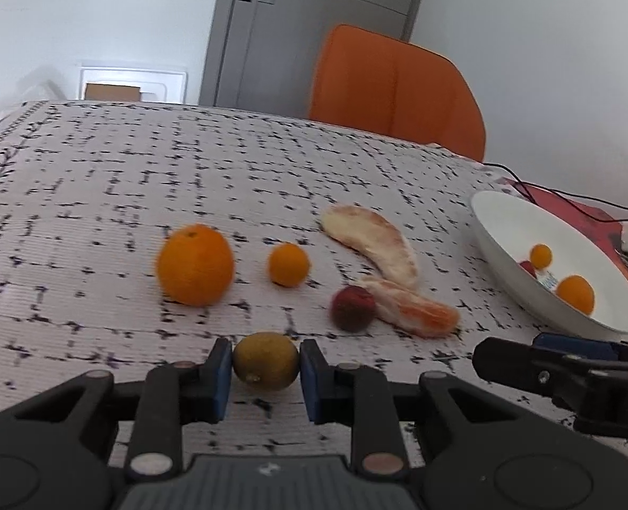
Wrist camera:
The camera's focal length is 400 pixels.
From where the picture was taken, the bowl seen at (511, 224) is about 37.2 centimeters away.
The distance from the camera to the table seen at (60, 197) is 23.4 centimeters.
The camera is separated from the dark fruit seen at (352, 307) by 21.1 centimeters.
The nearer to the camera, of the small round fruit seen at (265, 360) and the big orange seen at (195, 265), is the small round fruit.
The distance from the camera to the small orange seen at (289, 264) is 22.5 centimeters.
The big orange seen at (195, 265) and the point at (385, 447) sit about 14.1 centimeters from each other.
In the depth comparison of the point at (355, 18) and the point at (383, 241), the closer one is the point at (383, 241).
